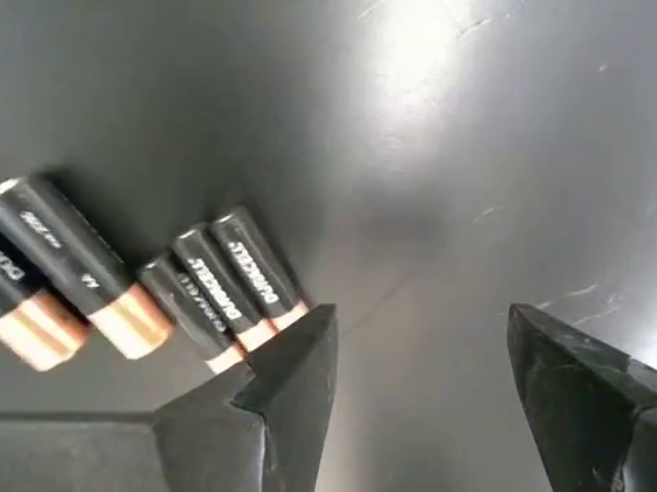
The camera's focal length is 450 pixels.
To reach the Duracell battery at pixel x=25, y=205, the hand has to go left.
